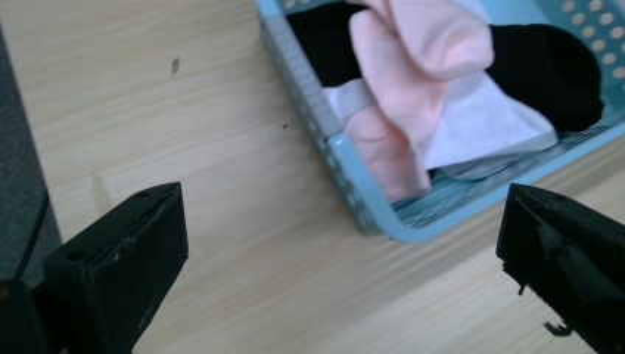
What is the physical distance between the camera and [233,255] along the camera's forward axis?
0.22 metres

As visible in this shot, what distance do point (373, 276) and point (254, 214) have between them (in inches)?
3.82

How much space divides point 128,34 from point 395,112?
0.22 m

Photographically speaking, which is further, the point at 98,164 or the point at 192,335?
the point at 98,164

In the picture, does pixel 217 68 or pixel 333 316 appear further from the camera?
pixel 217 68

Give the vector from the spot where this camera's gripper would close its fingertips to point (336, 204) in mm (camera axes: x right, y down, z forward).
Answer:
(9, 14, 128)

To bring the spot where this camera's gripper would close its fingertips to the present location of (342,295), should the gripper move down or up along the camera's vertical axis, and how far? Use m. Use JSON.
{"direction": "down", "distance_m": 0.077}

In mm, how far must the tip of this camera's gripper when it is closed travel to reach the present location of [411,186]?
116

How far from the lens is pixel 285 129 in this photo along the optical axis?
25.2cm

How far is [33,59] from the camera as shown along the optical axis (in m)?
0.24

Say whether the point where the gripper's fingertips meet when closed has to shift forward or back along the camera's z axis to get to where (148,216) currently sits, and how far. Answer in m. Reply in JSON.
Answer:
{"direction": "back", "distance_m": 0.041}

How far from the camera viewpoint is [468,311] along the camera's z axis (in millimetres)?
230

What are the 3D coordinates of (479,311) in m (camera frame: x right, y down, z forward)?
(0.123, 0.099, 0.231)

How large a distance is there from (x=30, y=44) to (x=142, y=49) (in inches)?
3.26

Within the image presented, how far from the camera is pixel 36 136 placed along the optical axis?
22.9 cm

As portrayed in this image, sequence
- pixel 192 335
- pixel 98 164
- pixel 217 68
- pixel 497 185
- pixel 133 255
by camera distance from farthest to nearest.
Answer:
pixel 217 68 → pixel 98 164 → pixel 192 335 → pixel 497 185 → pixel 133 255

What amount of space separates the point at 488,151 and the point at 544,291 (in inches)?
7.00

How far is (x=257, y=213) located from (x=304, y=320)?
0.08 m

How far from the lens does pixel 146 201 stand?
7.6cm

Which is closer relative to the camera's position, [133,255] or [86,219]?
[133,255]

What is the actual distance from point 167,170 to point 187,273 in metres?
0.08

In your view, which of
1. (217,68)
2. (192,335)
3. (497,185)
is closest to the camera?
(497,185)

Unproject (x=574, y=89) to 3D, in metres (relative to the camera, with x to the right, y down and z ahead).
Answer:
(0.218, -0.072, 0.262)

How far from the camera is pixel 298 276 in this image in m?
0.22

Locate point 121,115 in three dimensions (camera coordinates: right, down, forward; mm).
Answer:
(-143, -46, 240)

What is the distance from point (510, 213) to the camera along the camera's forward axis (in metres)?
0.08

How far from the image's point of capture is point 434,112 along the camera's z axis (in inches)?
8.90
